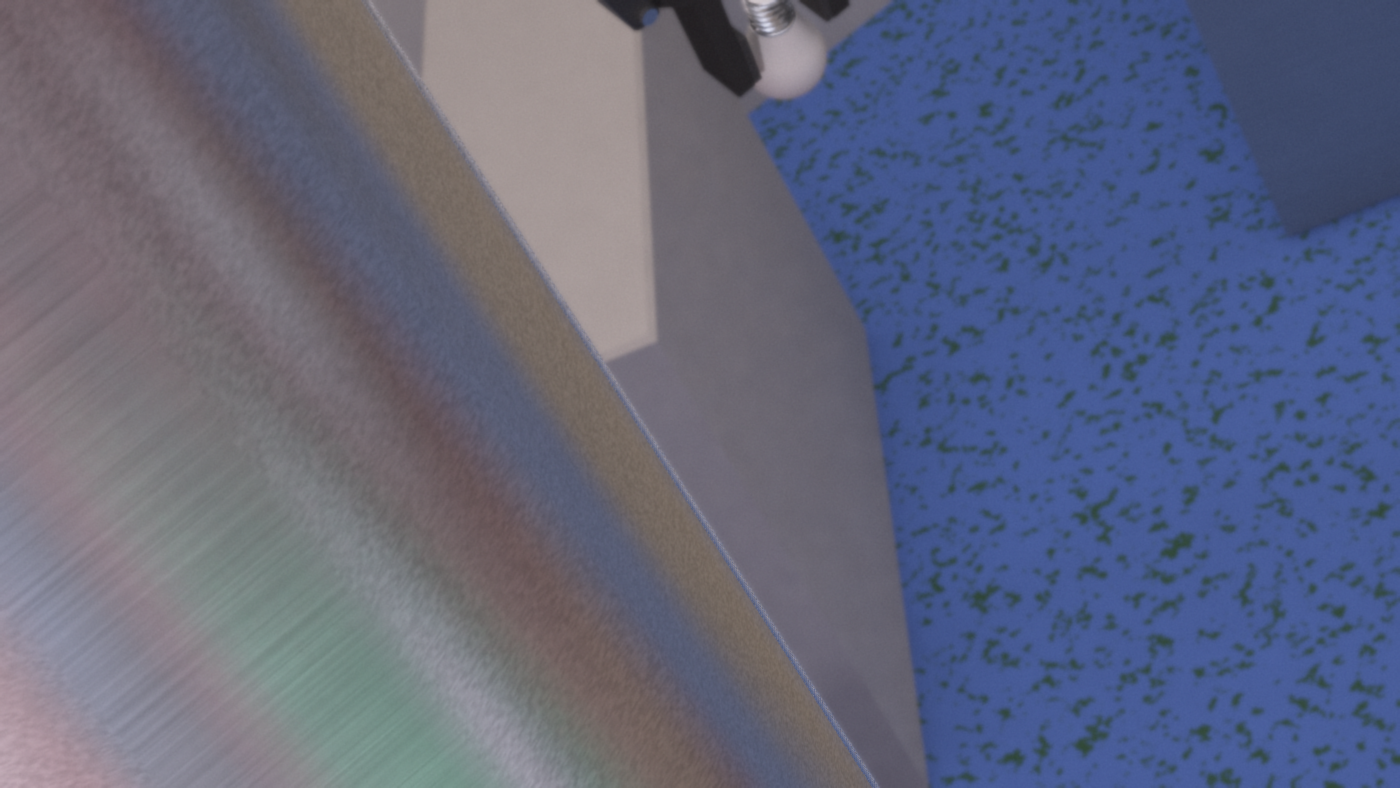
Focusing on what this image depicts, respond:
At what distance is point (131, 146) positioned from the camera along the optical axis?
191 millimetres

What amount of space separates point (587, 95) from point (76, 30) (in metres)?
1.840

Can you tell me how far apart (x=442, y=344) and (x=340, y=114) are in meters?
0.018

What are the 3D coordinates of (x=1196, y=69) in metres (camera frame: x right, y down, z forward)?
(0.396, -0.259, 2.482)

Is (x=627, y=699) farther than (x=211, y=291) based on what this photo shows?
Yes

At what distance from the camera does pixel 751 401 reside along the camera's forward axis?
1960 millimetres

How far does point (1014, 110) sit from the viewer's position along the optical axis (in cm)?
255.2

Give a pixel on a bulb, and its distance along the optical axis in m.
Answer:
[784,48], 0.762 m

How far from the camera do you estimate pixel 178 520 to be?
0.200 m

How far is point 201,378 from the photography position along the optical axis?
198 mm

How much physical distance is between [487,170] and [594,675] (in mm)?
1787

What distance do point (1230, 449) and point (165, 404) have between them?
1.987 meters

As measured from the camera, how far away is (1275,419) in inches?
84.43

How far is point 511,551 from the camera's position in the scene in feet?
0.728

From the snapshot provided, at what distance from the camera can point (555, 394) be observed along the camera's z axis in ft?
0.756

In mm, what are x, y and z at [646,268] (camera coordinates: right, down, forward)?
(-32, -74, 1844)

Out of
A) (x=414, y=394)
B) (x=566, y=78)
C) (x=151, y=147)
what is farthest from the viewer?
(x=566, y=78)

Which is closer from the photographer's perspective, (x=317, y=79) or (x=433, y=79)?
(x=317, y=79)
